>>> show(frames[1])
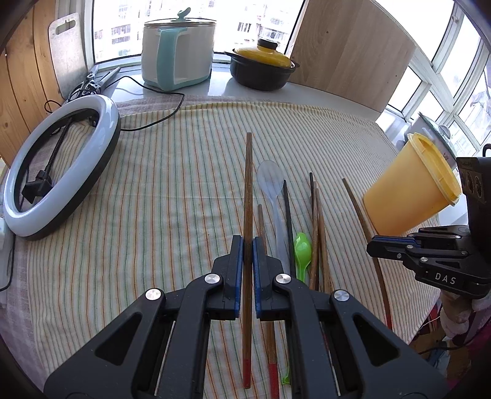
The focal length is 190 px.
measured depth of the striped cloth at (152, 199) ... 19.2 cm
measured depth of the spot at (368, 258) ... 21.2 cm
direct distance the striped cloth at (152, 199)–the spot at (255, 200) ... 11.8 cm
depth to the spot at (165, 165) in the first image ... 22.0 cm
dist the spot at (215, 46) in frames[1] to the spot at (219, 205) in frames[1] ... 52.9 cm
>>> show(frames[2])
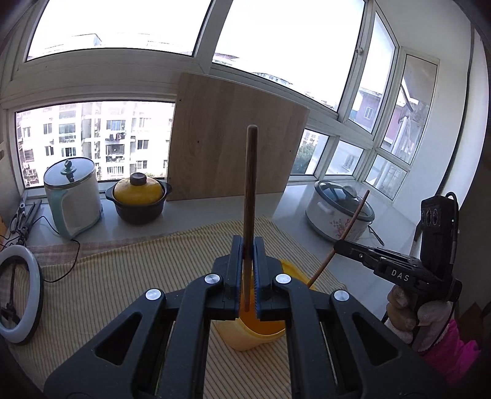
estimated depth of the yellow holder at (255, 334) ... 18.5 cm
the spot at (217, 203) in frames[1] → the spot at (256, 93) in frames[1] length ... 30.9 cm
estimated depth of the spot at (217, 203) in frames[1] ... 20.9 cm
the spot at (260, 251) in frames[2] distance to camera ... 9.9 cm
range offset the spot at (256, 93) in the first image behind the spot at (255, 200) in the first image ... 17.0 cm
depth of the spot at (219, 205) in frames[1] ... 20.9 cm
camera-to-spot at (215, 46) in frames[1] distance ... 45.0 cm
